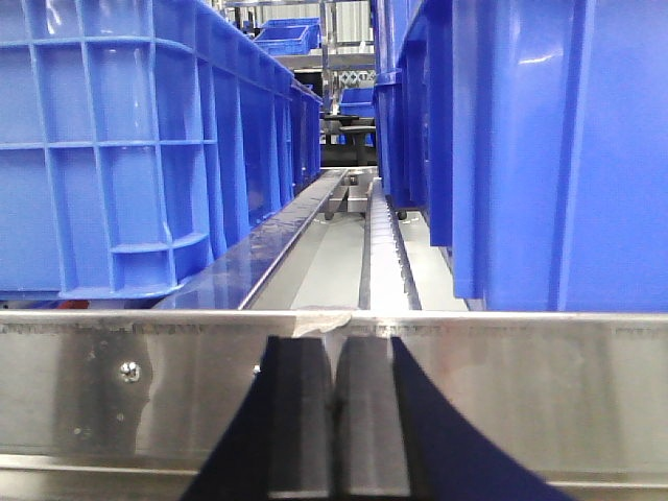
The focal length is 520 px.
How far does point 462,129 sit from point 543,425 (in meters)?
0.133

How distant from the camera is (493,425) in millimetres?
214

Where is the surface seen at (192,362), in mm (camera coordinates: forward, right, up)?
(220, -59, -54)

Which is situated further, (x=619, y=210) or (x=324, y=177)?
(x=324, y=177)

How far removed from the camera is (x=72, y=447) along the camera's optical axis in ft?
0.748

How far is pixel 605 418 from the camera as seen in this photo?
0.211 meters

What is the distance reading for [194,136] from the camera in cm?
30.3

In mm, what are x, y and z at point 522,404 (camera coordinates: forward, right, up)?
(213, 78, -69)

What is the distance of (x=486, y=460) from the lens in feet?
0.236

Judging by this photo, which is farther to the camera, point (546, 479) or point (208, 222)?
point (208, 222)

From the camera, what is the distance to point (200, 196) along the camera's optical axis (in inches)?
12.33

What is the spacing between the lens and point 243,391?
0.731 feet

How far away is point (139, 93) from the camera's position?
0.264 meters

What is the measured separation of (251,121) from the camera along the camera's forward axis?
448 mm

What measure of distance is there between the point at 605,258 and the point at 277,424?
181 mm

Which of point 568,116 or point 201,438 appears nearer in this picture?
point 568,116

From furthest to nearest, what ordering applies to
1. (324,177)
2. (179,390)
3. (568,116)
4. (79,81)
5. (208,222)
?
(324,177)
(208,222)
(79,81)
(179,390)
(568,116)

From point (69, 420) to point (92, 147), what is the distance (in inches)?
5.20

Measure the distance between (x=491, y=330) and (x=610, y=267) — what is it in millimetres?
57

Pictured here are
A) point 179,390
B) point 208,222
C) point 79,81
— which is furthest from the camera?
point 208,222

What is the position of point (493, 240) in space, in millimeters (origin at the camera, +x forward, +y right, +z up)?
(223, 69, -2)

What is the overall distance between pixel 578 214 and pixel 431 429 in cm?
16.1

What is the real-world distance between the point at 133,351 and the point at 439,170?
21.1cm
